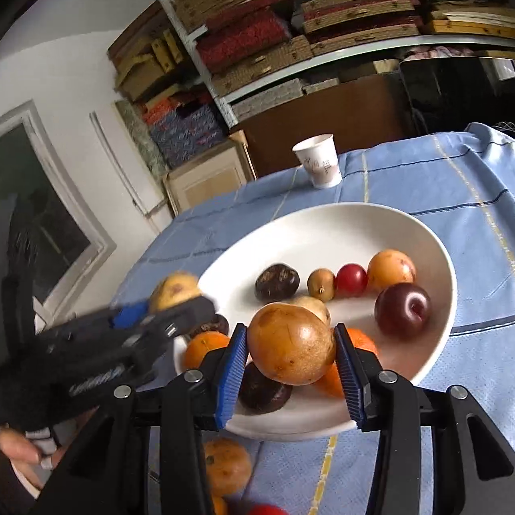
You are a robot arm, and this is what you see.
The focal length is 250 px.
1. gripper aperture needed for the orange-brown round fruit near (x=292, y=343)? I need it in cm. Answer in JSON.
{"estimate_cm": 3.9}
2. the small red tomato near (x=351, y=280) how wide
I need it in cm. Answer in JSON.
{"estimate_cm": 2.7}
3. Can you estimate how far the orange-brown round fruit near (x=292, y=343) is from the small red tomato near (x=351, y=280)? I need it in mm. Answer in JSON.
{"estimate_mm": 109}
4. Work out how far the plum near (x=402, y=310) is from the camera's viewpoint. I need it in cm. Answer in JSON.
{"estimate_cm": 14.1}
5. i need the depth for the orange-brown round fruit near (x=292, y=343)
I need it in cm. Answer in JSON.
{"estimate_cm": 10.2}
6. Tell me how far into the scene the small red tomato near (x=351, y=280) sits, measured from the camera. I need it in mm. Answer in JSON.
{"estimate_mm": 197}
